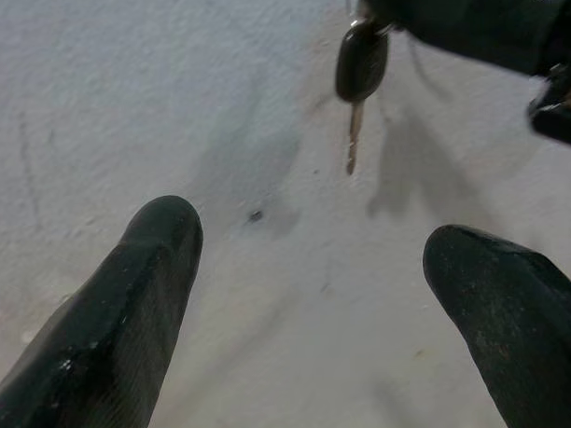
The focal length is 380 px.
the point at x=542, y=373 depth (m)	0.06
the point at x=428, y=377 depth from viewpoint (m)	0.36
the point at x=14, y=266 distance from viewpoint (m)	0.19
d(the point at x=542, y=373, the point at x=492, y=154) (m)	0.22
